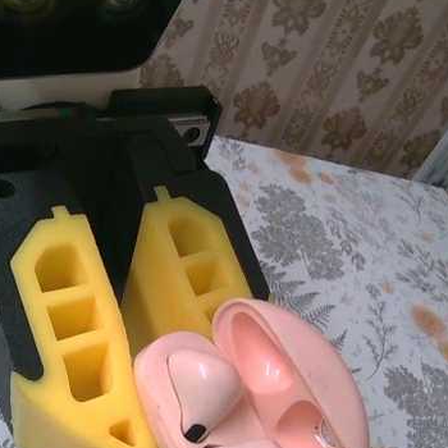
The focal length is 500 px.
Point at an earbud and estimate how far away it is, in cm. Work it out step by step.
Pixel: (208, 383)
Edges: (178, 398), (242, 384)
Apparent size = sqrt((242 - 178)**2 + (398 - 384)**2) = 66 px
Real size ~ 1.3 cm
Depth = focal length * real size / apparent size = 500 * 1.3 / 66 = 9.8 cm
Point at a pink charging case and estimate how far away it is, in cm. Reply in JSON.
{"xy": [298, 402], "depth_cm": 10.2}
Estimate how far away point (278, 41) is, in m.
0.639
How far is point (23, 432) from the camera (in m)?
0.106
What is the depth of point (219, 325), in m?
0.111
